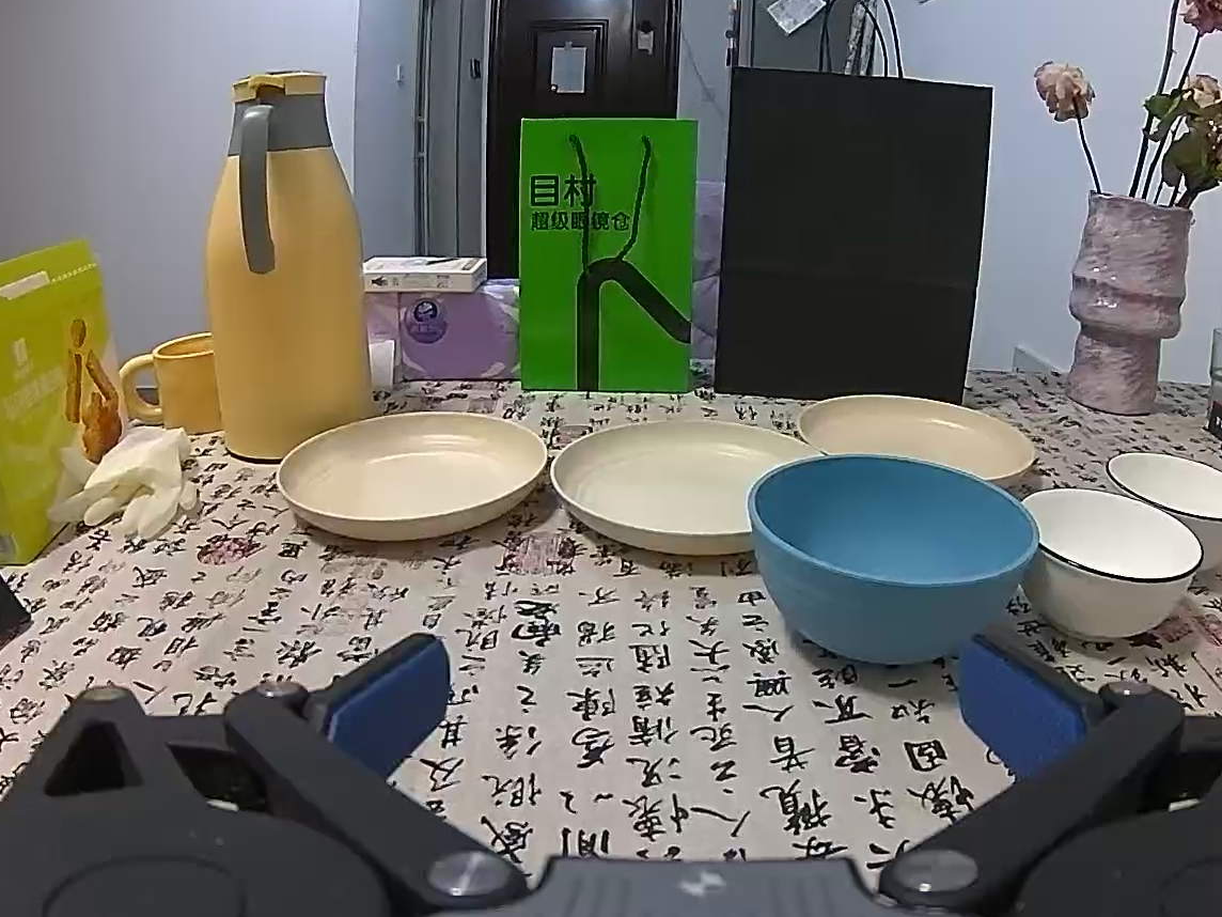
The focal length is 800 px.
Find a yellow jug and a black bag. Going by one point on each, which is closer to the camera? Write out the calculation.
Yellow jug: pixel (288, 268), depth ≈ 55.9 cm
Black bag: pixel (855, 236), depth ≈ 76.4 cm
Depths: 55.9 < 76.4
Closer: yellow jug
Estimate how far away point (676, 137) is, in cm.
74.2
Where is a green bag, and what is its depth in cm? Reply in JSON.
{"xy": [606, 254], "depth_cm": 77.7}
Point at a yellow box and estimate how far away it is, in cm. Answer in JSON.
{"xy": [27, 397], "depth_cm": 41.6}
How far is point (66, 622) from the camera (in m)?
0.36
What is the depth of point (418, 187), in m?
3.66
